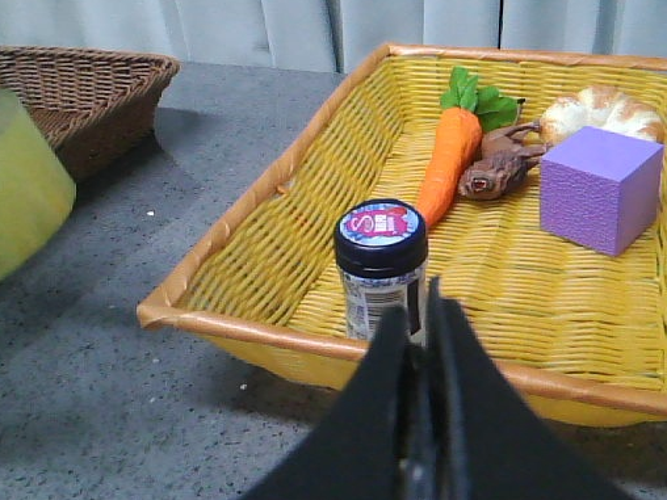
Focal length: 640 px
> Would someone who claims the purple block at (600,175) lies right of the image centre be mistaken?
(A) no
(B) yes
(A)
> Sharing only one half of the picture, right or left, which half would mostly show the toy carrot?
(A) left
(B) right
(B)
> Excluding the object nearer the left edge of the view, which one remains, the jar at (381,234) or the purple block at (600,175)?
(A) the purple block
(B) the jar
(A)
